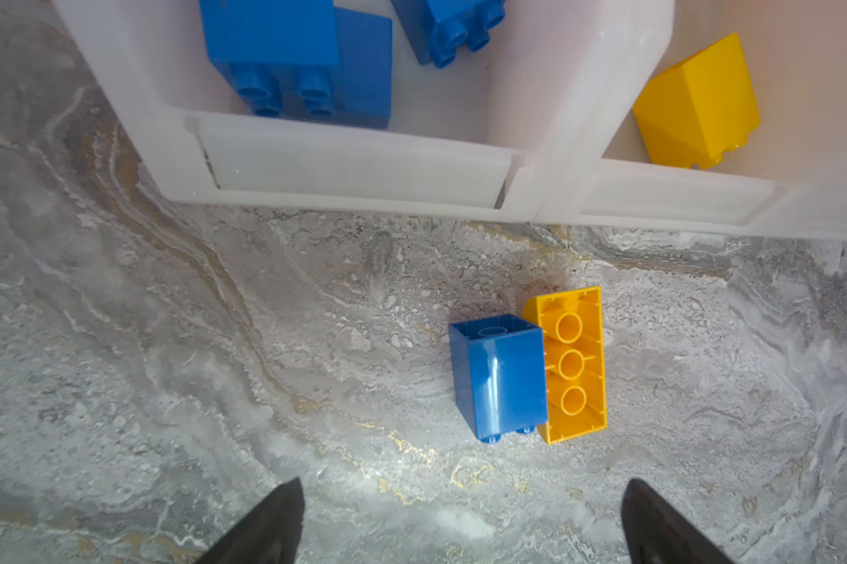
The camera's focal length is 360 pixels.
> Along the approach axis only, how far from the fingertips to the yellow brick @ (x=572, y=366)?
71 millimetres
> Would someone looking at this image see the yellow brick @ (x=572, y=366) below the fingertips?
No
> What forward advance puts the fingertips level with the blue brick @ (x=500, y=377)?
50 millimetres
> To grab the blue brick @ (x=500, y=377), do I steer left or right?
Right
